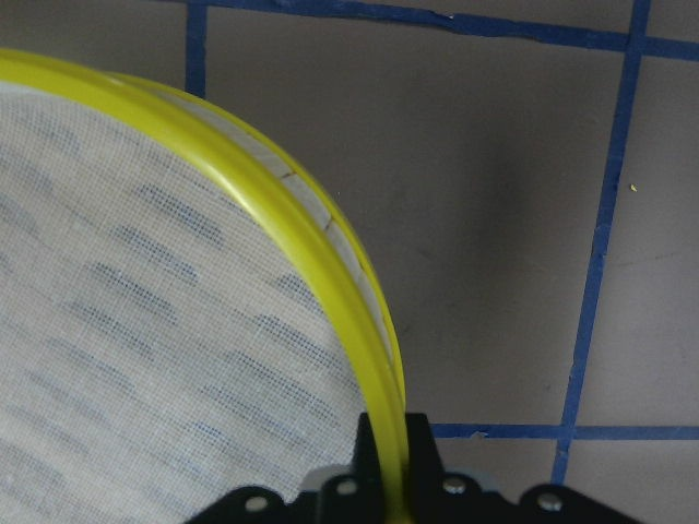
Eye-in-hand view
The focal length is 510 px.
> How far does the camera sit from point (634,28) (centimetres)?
27.6
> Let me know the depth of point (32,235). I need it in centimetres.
15.0
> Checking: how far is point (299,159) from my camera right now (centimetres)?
27.3
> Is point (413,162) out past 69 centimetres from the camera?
No.
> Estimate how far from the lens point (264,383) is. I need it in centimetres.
15.8
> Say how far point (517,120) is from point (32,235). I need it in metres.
0.238
